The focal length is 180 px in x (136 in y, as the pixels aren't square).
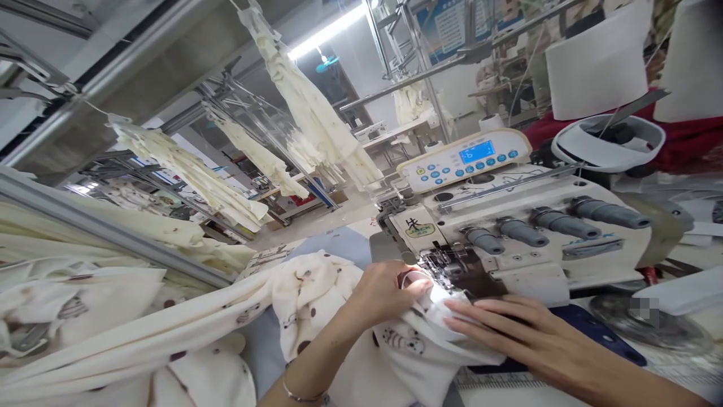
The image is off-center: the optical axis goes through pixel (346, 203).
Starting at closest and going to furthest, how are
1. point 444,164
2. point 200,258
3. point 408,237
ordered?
point 408,237
point 444,164
point 200,258

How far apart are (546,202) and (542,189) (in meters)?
0.02

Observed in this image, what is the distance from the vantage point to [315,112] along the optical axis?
0.82 meters

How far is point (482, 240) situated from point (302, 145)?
110.97 inches

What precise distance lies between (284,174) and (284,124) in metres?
1.39

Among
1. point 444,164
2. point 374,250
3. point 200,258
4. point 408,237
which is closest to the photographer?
point 408,237

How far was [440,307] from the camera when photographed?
208mm

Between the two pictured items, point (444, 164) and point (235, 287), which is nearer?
point (444, 164)

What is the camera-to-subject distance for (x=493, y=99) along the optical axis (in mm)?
1897

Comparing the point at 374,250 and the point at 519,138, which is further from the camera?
the point at 374,250

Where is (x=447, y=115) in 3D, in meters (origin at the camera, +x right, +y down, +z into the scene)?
(1.089, -1.259, 1.909)

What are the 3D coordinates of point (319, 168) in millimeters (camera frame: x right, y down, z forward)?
(-430, -748, 2843)

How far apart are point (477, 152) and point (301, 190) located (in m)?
1.55

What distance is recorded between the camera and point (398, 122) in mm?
2482

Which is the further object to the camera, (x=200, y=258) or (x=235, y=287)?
(x=200, y=258)

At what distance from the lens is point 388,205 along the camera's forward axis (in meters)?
0.20

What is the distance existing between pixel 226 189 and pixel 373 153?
176.8 centimetres

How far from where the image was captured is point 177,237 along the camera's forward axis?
641 millimetres

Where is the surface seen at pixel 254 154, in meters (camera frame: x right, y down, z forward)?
(-0.695, -0.494, 1.338)

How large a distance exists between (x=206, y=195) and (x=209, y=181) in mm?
117

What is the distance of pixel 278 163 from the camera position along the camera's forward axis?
1430mm

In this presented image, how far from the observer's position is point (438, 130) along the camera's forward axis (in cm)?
205.3

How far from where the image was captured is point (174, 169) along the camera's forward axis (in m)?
1.01
